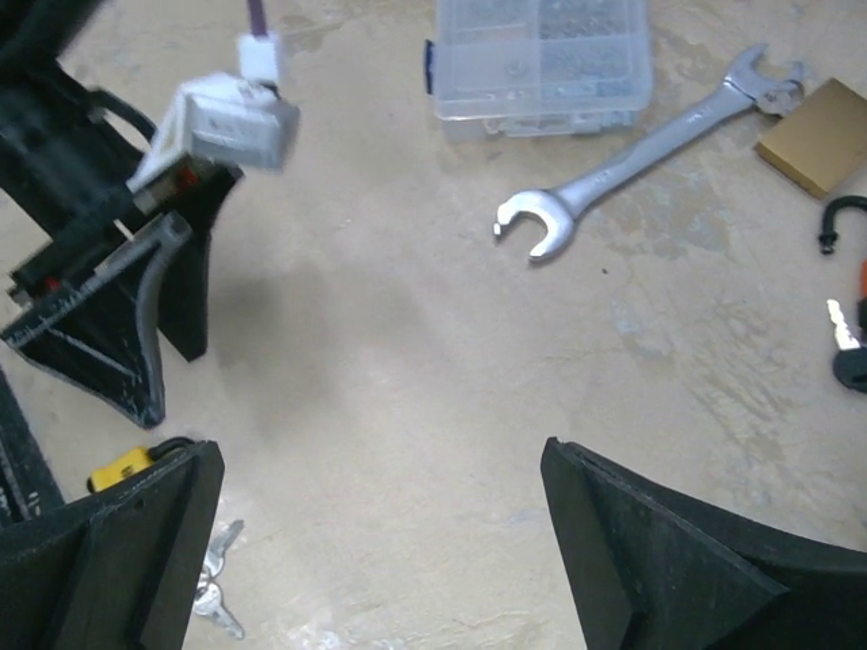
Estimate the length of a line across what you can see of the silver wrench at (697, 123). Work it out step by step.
Actual span ≈ 20.6 cm
Edges: (542, 222), (796, 62)
Span in the image = √((796 - 542)² + (222 - 62)²) = 300 px
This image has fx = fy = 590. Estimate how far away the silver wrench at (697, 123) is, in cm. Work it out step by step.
Distance from the camera = focal length · actual span / span in the image = 590 · 20.6 / 300 = 40.5 cm
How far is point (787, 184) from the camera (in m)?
0.366
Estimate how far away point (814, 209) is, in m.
0.359
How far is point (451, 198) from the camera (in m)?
0.403
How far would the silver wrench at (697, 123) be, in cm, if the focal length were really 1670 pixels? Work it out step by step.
Distance from the camera = focal length · actual span / span in the image = 1670 · 20.6 / 300 = 114.7 cm
